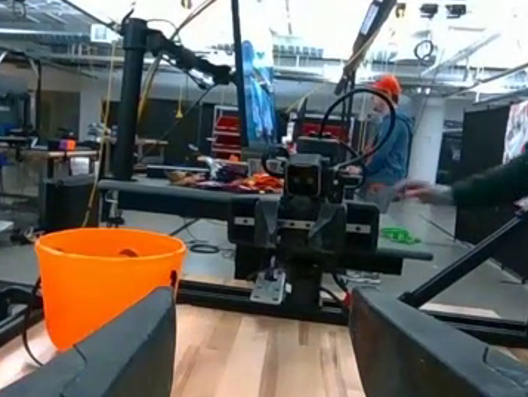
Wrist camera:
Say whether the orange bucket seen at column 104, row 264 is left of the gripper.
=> yes
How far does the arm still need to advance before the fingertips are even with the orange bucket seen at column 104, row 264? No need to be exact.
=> 0.37 m
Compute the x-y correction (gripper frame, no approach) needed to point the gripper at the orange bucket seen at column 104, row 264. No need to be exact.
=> left: 0.14 m and down: 0.16 m
